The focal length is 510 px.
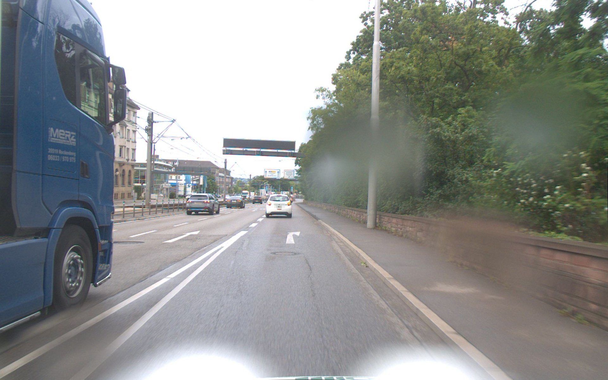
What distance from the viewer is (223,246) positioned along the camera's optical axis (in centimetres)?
1347

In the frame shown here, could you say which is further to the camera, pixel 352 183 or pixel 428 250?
pixel 352 183

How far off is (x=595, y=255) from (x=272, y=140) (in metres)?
48.5

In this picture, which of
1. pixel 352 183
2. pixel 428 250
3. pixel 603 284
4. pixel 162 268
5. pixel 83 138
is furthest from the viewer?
pixel 352 183

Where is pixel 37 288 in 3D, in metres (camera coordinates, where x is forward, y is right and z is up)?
(5.32, -2.82, -1.00)

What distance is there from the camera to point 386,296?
24.2 ft

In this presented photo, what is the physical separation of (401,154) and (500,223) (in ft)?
27.6

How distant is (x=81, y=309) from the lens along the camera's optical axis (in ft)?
20.5

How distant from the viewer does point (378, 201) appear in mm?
23668

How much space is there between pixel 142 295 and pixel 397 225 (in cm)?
1205

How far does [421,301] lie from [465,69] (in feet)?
65.2

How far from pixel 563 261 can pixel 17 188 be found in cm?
638

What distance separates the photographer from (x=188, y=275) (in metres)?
8.95

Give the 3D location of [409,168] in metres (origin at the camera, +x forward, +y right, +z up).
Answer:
(19.97, 3.94, 0.67)

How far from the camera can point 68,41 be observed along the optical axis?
556 cm

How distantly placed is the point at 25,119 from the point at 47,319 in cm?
197

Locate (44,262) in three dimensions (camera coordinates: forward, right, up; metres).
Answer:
(5.42, -2.80, -0.76)

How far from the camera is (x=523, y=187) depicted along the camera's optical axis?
11.9m

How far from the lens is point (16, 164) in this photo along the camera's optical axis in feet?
15.8

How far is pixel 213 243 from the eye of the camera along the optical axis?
1416 cm

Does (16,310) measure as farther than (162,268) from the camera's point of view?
No

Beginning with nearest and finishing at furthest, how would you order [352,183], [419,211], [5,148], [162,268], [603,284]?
1. [5,148]
2. [603,284]
3. [162,268]
4. [419,211]
5. [352,183]

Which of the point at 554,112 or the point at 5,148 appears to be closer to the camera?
the point at 5,148
